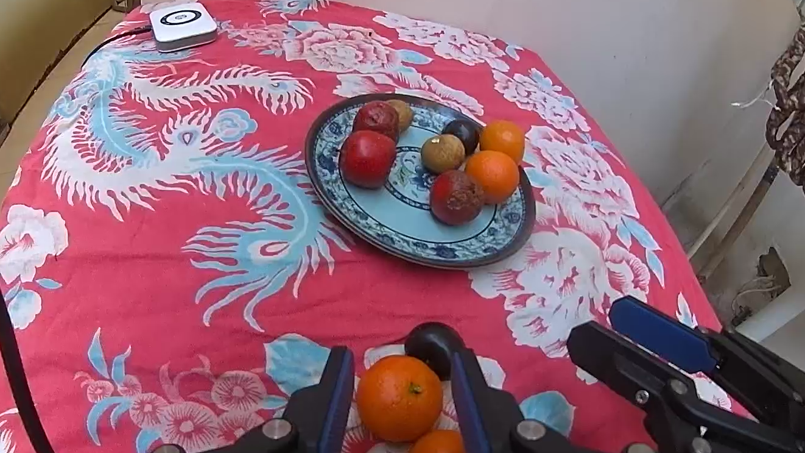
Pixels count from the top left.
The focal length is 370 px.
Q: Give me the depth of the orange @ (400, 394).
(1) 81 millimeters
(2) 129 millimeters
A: 2
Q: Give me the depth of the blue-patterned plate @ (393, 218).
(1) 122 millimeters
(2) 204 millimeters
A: 2
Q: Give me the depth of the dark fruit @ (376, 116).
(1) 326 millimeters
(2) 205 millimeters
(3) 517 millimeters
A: 2
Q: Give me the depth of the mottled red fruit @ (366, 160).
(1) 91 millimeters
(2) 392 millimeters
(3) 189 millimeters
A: 3
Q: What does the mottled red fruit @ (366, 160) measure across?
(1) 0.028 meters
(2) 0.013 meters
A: 1
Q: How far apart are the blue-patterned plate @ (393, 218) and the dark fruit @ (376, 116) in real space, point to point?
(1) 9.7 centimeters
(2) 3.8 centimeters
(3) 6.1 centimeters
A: 3
